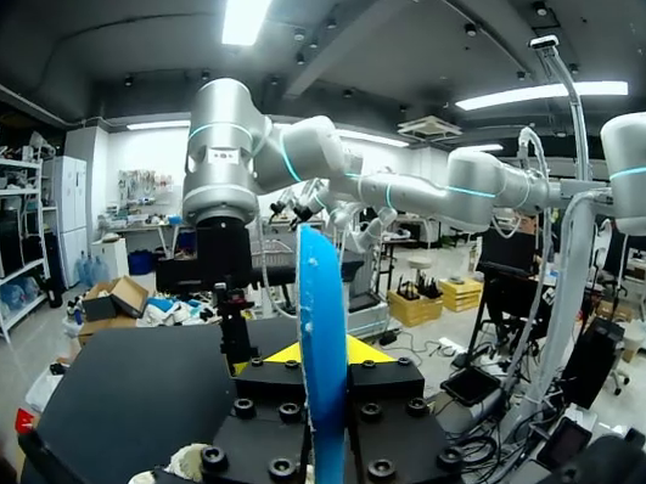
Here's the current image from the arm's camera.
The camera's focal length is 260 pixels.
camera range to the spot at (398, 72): 352.1 cm
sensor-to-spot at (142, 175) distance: 379.4 cm
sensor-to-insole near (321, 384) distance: 7.3 cm
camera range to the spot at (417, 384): 7.2 cm
